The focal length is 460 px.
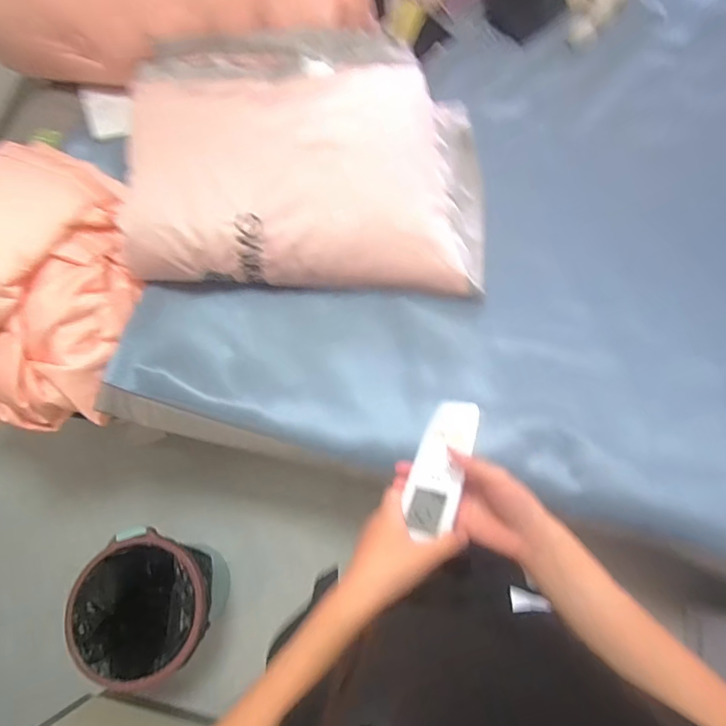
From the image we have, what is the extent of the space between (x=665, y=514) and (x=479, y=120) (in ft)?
2.953

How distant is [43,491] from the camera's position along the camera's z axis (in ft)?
4.148

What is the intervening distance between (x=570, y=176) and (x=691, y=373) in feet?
1.613

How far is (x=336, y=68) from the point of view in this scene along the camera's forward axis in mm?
908

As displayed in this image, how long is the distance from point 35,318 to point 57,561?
86.1 cm

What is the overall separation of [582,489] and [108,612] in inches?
37.98

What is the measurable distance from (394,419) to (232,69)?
759 millimetres

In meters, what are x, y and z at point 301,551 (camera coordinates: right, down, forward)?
(-0.157, 0.480, 1.157)

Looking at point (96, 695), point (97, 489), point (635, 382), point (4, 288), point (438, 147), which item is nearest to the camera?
point (4, 288)

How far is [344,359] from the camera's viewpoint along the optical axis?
0.821m

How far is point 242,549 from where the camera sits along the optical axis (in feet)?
3.981

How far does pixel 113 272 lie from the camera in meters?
0.853

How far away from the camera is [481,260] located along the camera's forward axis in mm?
911

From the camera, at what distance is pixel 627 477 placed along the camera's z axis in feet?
2.590

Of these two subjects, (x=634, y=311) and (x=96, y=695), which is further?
(x=96, y=695)

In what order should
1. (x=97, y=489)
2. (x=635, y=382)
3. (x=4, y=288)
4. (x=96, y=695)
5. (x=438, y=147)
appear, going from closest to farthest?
(x=4, y=288), (x=635, y=382), (x=438, y=147), (x=96, y=695), (x=97, y=489)

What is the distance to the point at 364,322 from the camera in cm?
81.4

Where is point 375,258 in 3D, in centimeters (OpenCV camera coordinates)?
(2.3, -19.5, 85.2)

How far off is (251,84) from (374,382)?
0.635m

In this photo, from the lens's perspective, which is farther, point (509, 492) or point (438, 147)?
point (438, 147)

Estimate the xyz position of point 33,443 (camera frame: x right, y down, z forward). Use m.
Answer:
(-0.915, 0.223, 1.265)

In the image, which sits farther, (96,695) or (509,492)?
(96,695)

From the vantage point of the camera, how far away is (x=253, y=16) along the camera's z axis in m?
0.882
